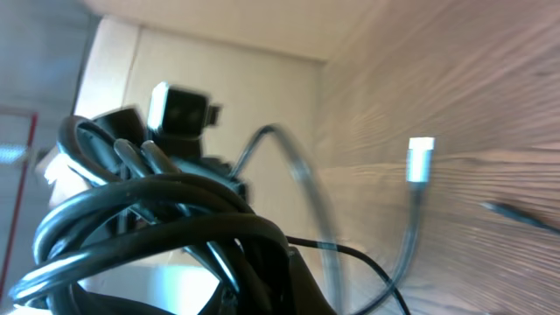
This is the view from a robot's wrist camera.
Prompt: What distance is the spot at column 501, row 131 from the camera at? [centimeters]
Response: 29

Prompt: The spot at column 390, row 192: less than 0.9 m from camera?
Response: yes

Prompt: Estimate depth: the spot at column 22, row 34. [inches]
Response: 125

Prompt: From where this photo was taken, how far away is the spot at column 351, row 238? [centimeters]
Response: 61

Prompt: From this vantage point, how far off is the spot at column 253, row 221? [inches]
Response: 3

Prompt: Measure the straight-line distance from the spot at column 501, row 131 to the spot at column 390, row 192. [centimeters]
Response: 21

